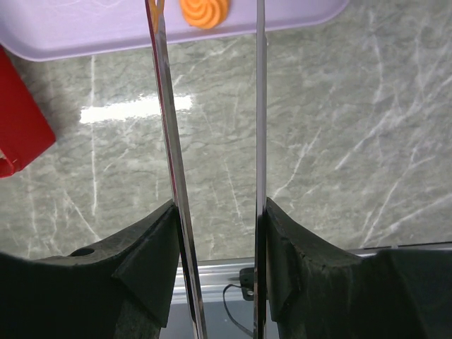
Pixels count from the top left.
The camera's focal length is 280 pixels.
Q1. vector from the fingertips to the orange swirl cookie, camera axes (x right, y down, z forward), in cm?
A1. (-1.6, -14.3, 7.4)

